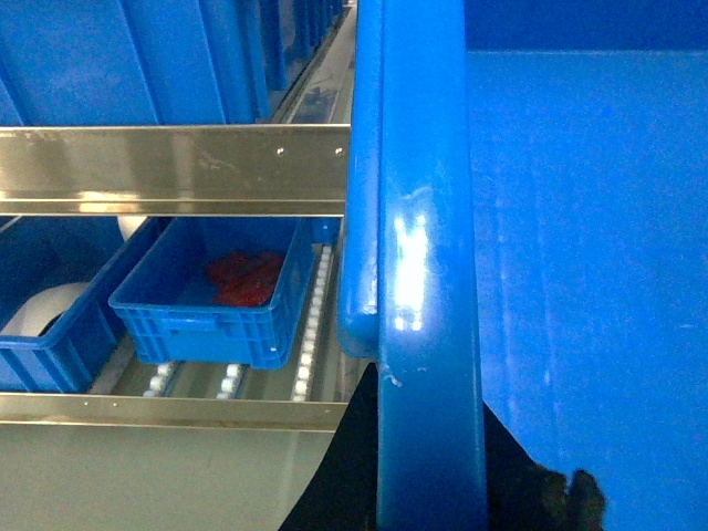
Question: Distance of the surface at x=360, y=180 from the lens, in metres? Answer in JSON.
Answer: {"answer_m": 0.079}

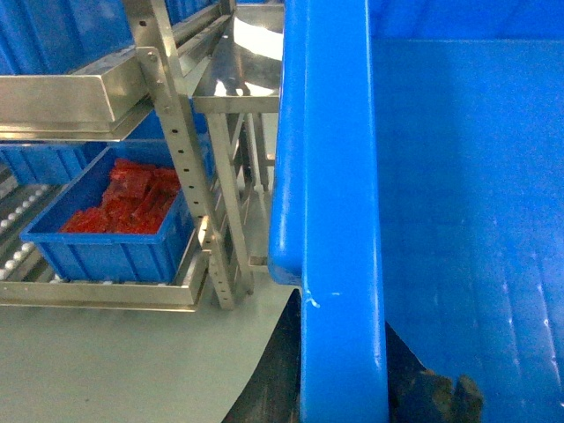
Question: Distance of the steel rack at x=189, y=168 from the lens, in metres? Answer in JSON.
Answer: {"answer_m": 0.783}

